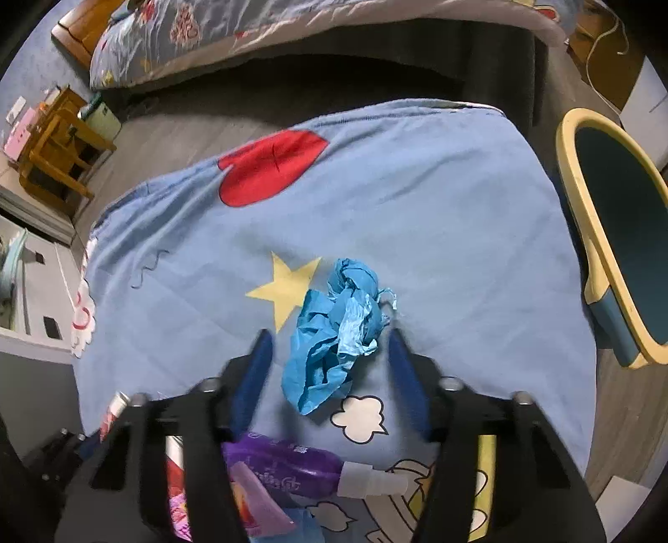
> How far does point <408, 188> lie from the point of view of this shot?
Maybe 15.7 cm.
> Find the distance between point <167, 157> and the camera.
Somewhere near 60.6 cm.
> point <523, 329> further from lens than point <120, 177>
No.
